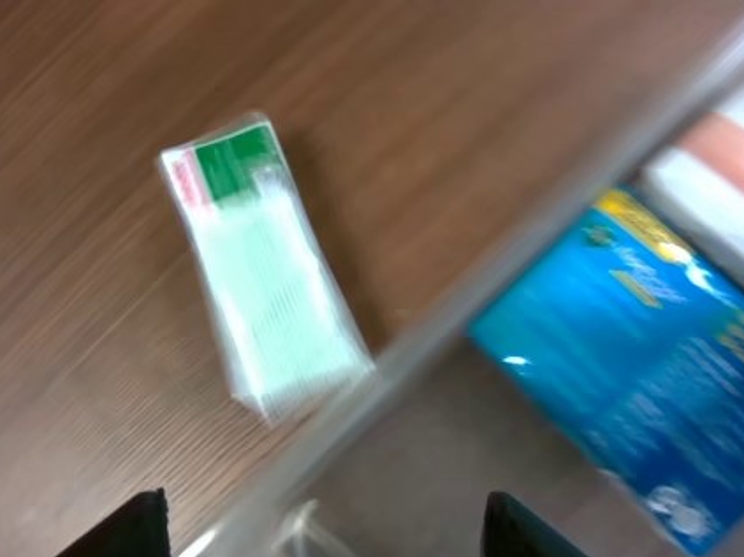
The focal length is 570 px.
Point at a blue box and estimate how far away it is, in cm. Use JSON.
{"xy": [679, 380], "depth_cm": 19.9}
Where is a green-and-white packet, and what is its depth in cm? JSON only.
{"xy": [257, 264], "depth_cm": 24.3}
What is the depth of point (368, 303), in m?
0.258
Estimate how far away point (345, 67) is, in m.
0.275
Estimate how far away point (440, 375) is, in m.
0.248
